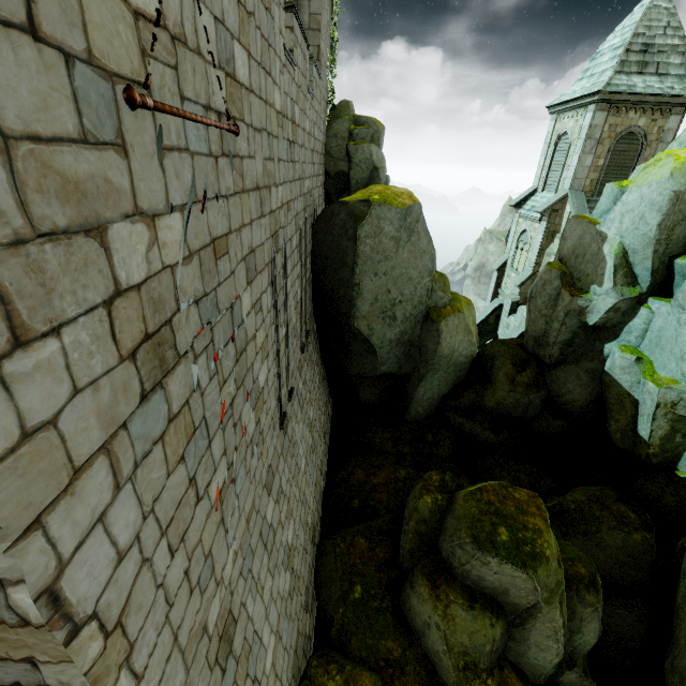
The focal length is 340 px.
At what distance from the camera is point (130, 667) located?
7.29ft

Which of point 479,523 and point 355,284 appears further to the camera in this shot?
point 355,284

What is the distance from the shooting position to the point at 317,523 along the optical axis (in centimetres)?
994

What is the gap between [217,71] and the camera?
303 centimetres

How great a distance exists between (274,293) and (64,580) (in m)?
4.85

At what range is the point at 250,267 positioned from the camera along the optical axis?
438 centimetres

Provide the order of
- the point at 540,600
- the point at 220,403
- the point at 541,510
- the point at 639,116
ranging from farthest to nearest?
the point at 639,116, the point at 541,510, the point at 540,600, the point at 220,403

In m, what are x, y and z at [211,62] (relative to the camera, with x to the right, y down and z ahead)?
(-1.12, -2.38, 2.91)

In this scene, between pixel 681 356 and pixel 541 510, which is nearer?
pixel 541 510

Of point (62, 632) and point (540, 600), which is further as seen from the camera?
point (540, 600)

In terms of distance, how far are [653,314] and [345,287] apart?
30.3 ft

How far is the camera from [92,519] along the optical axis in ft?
5.90

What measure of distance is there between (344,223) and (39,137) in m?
8.93

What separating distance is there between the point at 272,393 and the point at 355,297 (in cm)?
486

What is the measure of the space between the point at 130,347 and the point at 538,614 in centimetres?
876

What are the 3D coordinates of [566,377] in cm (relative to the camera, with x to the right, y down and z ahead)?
(823, 128, 1263)

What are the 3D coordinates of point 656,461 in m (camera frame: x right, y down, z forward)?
(9.54, 3.60, 10.44)

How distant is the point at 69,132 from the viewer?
4.93 feet

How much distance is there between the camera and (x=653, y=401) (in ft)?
32.2

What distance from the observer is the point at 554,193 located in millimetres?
22266

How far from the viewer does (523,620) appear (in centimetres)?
694

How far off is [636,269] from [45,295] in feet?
45.0

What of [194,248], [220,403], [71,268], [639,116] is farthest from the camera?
[639,116]
